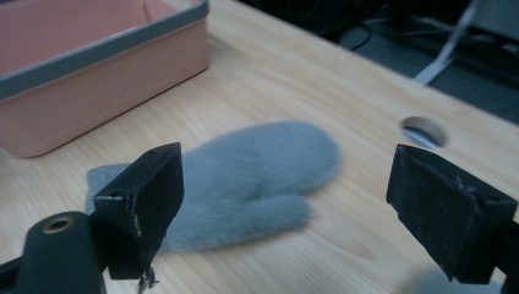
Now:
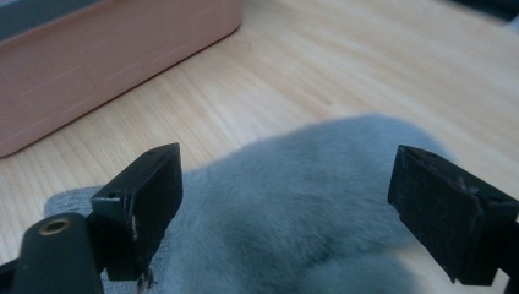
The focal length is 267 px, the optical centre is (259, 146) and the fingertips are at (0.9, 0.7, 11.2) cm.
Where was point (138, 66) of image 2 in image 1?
[138, 93]
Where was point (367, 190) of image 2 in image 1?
[289, 169]
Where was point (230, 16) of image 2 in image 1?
[202, 59]
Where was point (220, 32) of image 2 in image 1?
[195, 70]
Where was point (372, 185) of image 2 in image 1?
[292, 166]
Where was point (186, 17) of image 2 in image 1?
[172, 61]
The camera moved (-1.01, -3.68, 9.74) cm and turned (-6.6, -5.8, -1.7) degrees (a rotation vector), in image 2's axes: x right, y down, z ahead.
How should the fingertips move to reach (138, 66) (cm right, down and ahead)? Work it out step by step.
In image 1: (138, 93)
Lens distortion: small
Corrected for the turn = (138, 93) rotated by (6.6, 5.8, 1.7) degrees = (168, 60)
Disparity in x = 168 - 138 = 30 px
Pixels from centre = 168 - 259 = -91 px
Depth = (focal length * move right - pixels from centre * move ahead) / disparity = (267 * (-1.01) - (-91) * 9.74) / 30 = (-269.67 - (-886.34)) / 30 = 616.67 / 30 = 20.6 cm
Right of the camera = (x - centre x) * depth / focal length = (138 - 259) * 20.6 / 267 = -9.3 cm
Down from the camera = (y - centre y) * depth / focal length = (66 - 146) * 20.6 / 267 = -6.2 cm
From the fingertips = (right, down, depth) - fingertips = (-9.3, -6.2, 20.6) - (0.9, 0.7, 11.2) = (-10.2, -6.9, 9.4) cm
Between the fingers? no
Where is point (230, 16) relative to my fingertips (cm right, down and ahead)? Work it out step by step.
In image 1: (202, 59)
Lens distortion: small
Corrected for the turn = (202, 59) rotated by (6.6, 5.8, 1.7) degrees = (231, 24)
Disparity in y = 24 - 16 = 8 px, too small to triangulate
Estimated depth: about 23.7 cm
Right of the camera = (x - centre x) * depth / focal length = (230 - 259) * 23.7 / 267 = -2.6 cm
Down from the camera = (y - centre y) * depth / focal length = (16 - 146) * 23.7 / 267 = -11.5 cm
From the fingertips = (right, down, depth) - fingertips = (-2.6, -11.5, 23.7) - (0.9, 0.7, 11.2) = (-3.5, -12.2, 12.5) cm
Between the fingers? no
